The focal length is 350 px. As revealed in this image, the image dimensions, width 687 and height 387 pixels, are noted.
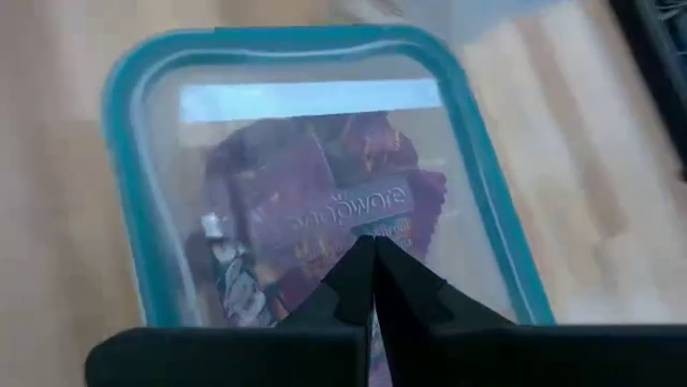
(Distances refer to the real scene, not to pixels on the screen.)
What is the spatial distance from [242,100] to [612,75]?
28.0cm

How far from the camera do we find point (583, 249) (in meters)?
0.215

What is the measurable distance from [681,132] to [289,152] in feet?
1.068

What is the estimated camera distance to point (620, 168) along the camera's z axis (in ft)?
0.800

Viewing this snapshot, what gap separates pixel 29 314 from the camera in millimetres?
110

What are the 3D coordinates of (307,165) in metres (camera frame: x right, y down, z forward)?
(-0.015, -0.014, 0.158)

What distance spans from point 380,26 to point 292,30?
0.050m

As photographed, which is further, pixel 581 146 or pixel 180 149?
pixel 581 146

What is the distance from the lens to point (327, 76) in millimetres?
171

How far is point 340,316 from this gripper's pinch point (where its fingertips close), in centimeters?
5.0

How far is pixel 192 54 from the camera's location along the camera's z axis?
0.488ft

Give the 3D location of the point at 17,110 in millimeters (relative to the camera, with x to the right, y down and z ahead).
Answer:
(-112, -30, 120)

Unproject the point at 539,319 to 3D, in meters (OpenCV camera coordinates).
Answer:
(0.108, 0.067, 0.187)

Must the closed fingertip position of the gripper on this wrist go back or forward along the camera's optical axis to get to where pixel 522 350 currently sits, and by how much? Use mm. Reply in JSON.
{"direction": "back", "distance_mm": 74}

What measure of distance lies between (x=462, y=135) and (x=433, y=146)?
23 mm

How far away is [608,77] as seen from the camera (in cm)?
26.2

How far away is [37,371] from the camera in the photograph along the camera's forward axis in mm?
107

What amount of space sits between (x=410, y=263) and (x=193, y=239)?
0.091 m

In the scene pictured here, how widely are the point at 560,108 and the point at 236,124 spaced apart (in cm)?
21.2

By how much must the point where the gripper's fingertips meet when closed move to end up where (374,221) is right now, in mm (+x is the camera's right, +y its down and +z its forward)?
(5, -6, 54)

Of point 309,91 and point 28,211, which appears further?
point 309,91

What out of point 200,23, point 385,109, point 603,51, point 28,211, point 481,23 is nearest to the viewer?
point 28,211

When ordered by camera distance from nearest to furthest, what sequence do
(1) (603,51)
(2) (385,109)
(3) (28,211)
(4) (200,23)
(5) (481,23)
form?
(3) (28,211) → (4) (200,23) → (2) (385,109) → (5) (481,23) → (1) (603,51)

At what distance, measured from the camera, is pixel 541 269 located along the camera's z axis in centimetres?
19.9

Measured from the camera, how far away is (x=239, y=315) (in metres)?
0.137

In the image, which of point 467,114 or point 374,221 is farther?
point 467,114

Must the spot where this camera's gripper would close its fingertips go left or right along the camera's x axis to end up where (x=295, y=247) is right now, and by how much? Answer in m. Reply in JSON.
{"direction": "left", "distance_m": 0.029}
